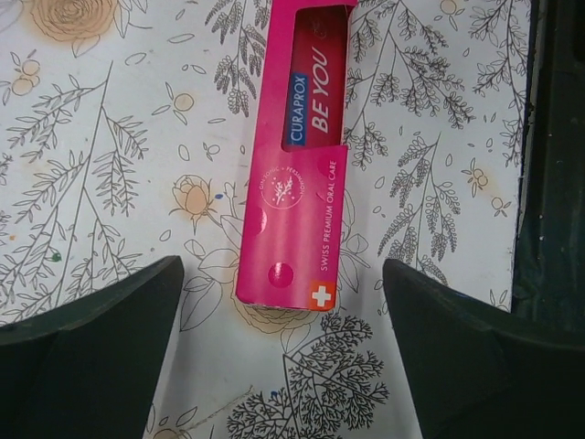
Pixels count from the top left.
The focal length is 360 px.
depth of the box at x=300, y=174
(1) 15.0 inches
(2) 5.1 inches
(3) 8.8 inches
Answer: (2)
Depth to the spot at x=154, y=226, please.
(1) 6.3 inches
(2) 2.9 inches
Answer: (1)
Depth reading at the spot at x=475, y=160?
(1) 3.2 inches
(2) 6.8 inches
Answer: (2)
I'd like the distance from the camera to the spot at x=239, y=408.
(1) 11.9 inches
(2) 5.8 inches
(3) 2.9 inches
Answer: (2)
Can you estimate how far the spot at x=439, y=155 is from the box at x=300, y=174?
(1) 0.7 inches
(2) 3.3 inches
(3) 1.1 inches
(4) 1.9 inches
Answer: (2)
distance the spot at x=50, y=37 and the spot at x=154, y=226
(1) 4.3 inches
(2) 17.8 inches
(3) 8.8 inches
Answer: (1)
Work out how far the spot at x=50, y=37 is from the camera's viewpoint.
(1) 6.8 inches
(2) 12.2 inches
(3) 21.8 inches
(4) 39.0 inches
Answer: (1)
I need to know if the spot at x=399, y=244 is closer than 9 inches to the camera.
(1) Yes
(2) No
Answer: (1)
